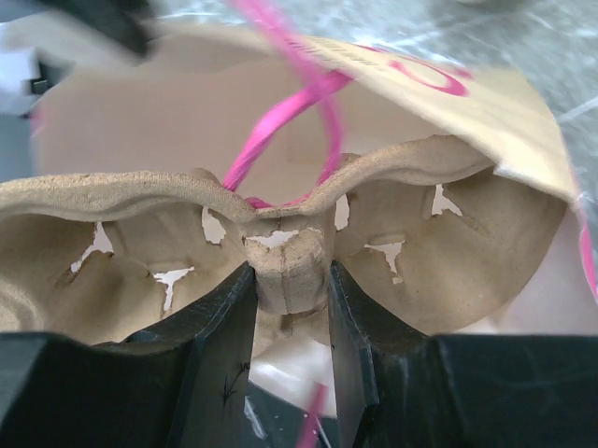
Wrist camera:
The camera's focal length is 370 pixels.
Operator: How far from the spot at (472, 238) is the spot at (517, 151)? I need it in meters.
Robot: 0.044 m.
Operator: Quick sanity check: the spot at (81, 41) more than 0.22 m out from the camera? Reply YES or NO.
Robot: NO.
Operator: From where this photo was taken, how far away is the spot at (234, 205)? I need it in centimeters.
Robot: 11.3 cm.
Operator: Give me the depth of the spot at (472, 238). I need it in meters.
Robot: 0.145 m.
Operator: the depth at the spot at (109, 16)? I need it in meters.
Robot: 0.111 m.
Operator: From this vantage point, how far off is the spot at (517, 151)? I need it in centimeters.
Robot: 11.2 cm.
